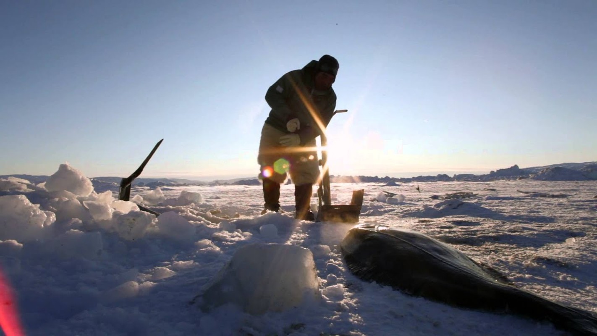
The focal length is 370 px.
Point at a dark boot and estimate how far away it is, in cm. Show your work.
Pixel: (304, 202)
Edge pixels: (302, 184), (305, 219)
Size in the image = sqrt((305 - 302)^2 + (219 - 184)^2) = 35 px
Physical size: about 34.6 cm
Distance = focal length * physical size / size in the image = 370 * 34.6 / 35 = 365.8 cm
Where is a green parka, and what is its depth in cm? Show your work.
Pixel: (299, 102)
Edge pixels: (286, 73), (316, 136)
Size in the image = sqrt((316 - 286)^2 + (136 - 73)^2) = 70 px
Physical size: about 67.1 cm
Distance = focal length * physical size / size in the image = 370 * 67.1 / 70 = 354.7 cm
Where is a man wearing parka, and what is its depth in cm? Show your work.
Pixel: (297, 132)
Edge pixels: (278, 210), (312, 61)
Size in the image = sqrt((312 - 278)^2 + (210 - 61)^2) = 153 px
Physical size: about 149.7 cm
Distance = focal length * physical size / size in the image = 370 * 149.7 / 153 = 362.0 cm
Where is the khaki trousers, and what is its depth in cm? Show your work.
Pixel: (287, 158)
Edge pixels: (259, 143), (319, 176)
Size in the image = sqrt((319 - 259)^2 + (176 - 143)^2) = 68 px
Physical size: about 68.2 cm
Distance = focal length * physical size / size in the image = 370 * 68.2 / 68 = 371.1 cm
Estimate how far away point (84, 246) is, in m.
1.753
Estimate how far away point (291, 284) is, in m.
1.558
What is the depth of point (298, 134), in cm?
337.2
